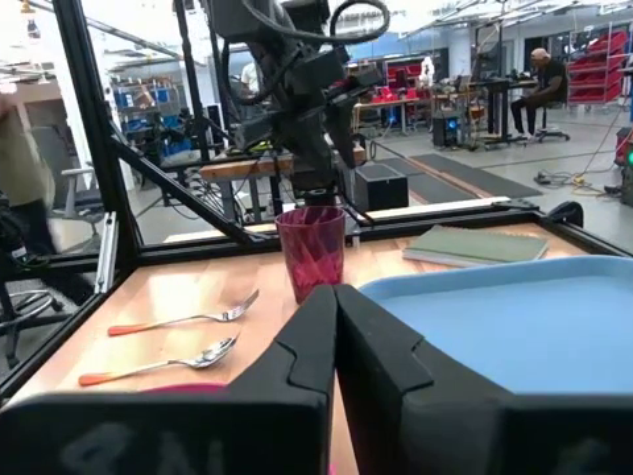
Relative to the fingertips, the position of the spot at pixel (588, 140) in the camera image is higher.
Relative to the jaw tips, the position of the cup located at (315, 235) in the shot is higher.
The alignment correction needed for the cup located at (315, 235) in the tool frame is 0.6 inches right and 5.0 inches down.
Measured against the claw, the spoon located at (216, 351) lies left.
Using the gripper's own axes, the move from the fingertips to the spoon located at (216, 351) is 3.6 inches left, 8.6 inches down and 11.3 inches forward.
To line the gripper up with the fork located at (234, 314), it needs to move 3.4 inches left.
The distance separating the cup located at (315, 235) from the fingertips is 16.3 inches.
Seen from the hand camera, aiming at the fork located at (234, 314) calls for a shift down.
